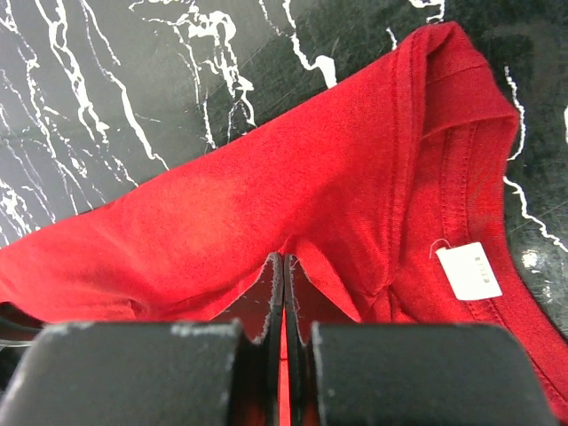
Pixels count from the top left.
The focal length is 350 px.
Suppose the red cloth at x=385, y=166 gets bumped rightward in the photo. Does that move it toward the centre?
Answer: no
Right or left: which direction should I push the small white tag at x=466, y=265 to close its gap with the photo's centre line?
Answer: left
